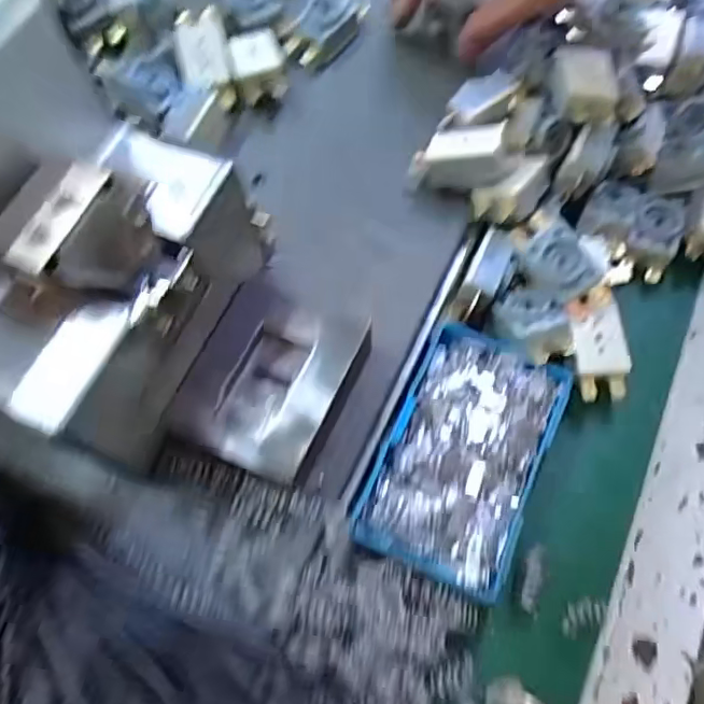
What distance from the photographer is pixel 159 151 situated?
252mm

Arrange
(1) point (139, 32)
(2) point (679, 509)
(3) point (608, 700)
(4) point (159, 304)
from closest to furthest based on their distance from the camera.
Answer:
(4) point (159, 304) → (3) point (608, 700) → (2) point (679, 509) → (1) point (139, 32)

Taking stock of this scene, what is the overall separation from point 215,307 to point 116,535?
11.1 centimetres

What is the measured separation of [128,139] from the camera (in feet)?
0.823

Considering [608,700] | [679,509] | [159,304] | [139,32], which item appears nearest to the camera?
[159,304]

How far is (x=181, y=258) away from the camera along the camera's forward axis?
23.5 cm

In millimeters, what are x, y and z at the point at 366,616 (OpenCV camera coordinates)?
(6, 112, 255)

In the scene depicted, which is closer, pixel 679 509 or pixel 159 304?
pixel 159 304

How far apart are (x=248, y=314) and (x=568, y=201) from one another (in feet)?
0.621

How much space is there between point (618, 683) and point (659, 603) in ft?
0.130

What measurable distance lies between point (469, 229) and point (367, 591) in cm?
18.7

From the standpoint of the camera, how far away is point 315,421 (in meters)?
0.257

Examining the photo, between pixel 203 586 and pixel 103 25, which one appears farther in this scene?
pixel 103 25

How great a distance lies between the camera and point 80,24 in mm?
354

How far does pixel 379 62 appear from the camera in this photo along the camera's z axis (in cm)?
36.8

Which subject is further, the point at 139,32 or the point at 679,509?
the point at 139,32

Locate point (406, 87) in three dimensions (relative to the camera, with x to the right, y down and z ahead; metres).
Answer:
(0.033, -0.160, 0.362)

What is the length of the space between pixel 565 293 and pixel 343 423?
0.424 ft

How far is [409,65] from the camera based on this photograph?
36.7 centimetres

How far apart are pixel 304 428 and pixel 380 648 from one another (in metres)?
0.097

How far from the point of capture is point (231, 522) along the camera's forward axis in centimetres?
25.6

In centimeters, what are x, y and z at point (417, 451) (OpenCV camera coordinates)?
(3.1, 4.8, 28.8)

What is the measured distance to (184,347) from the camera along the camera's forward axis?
0.834ft
